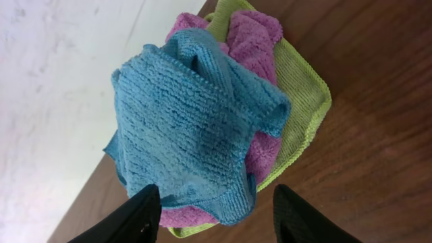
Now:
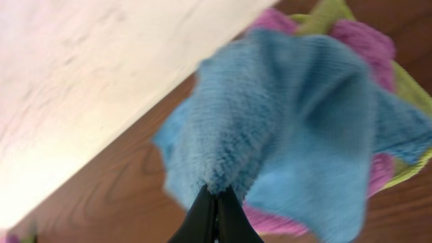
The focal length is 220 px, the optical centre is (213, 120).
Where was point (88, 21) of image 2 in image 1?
[42, 53]
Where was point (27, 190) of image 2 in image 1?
[45, 210]
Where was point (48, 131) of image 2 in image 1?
[44, 154]
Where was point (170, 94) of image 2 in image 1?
hidden
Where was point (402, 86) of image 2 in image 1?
[291, 64]
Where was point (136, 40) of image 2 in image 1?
[91, 63]
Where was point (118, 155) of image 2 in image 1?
[106, 169]
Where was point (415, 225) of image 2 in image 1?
[312, 201]
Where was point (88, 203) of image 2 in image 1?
[89, 217]
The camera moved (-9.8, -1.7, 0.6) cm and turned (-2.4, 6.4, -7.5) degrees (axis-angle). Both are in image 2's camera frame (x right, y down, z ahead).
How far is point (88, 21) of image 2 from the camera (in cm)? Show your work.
Match in image 1: (42, 53)
Lens distortion: small
Corrected for the turn = (42, 53) rotated by (2.4, -6.4, 7.5) degrees = (8, 9)
Parallax in x = 8 - 88 = -80 px
Pixels from centre = 8 - 213 = -205 px
Depth = (focal length * move right - pixels from centre * move ahead) / parallax = (220 * (-9.8) - (-205) * 0.6) / (-80) = (-2156 - (-123)) / (-80) = -2033 / (-80) = 25.4 cm
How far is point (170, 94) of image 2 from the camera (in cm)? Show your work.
Match in image 1: hidden, so can't triangulate
Estimated depth ≈ 35.0 cm
